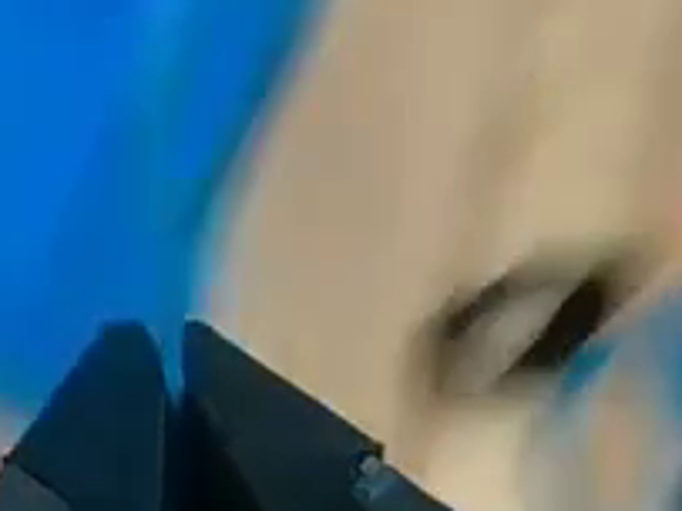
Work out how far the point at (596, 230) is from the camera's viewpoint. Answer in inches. 12.5
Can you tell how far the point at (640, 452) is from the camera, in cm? 31.3
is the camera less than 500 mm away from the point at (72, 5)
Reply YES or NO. YES
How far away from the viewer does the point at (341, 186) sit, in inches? 11.1
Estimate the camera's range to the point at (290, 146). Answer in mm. 277
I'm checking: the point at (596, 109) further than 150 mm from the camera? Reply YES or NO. YES
